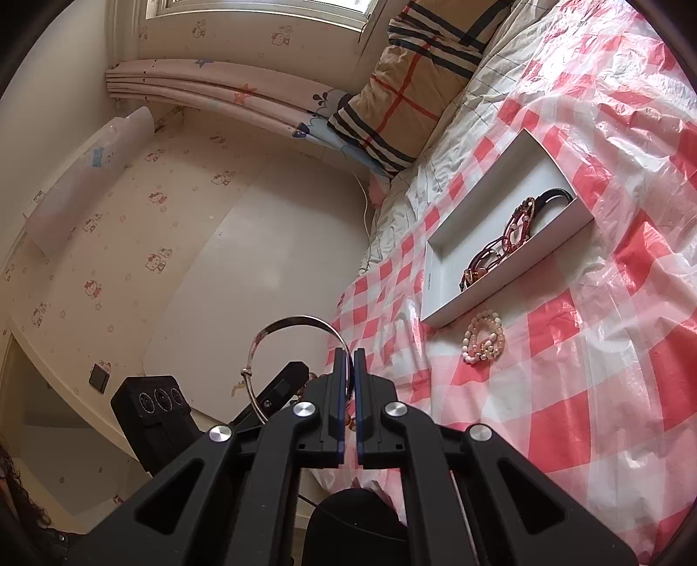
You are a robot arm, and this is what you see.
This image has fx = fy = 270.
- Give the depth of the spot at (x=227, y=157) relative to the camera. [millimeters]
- 1189 millimeters.
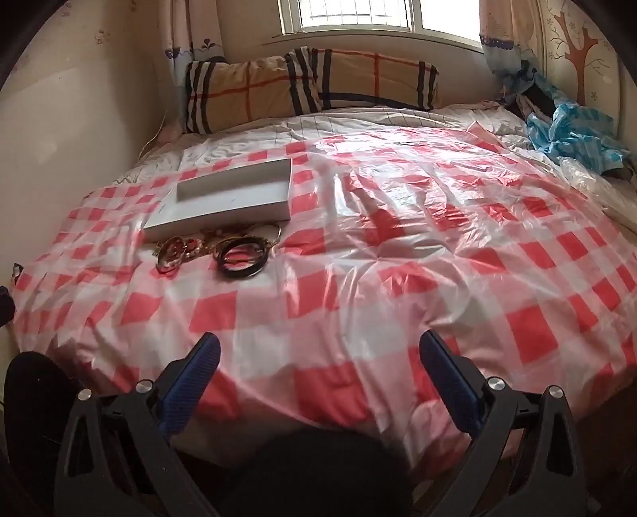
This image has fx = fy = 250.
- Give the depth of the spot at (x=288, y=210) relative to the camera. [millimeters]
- 362 millimeters.
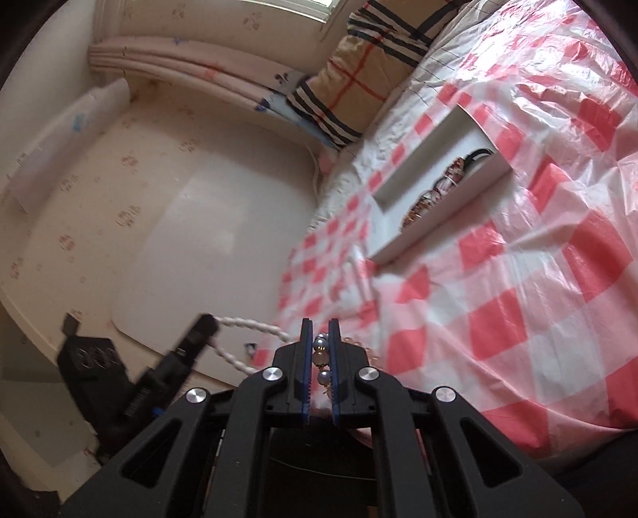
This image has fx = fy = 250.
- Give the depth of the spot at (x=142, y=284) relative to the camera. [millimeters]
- 753 millimeters.
